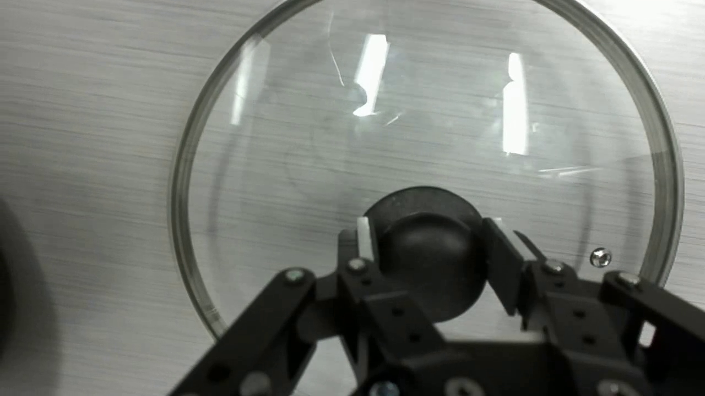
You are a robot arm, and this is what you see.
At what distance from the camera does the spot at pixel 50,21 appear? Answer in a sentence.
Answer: From the lens, the spot at pixel 50,21 is about 22.3 cm away.
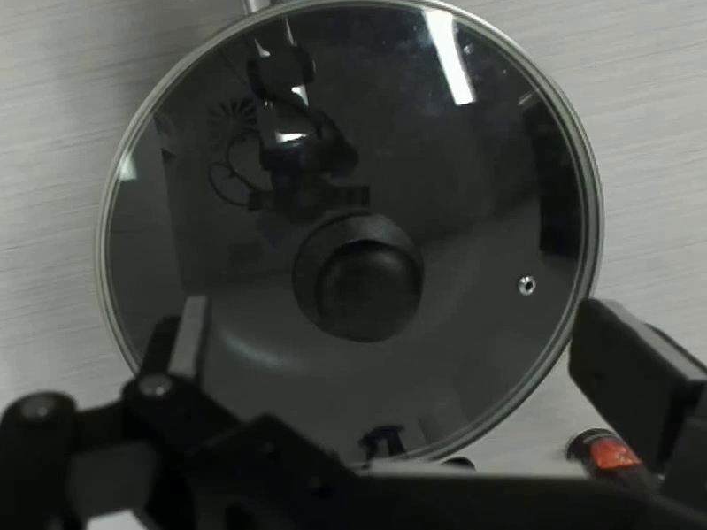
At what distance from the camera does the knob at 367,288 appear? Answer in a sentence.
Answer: From the lens, the knob at 367,288 is about 28.5 cm away.
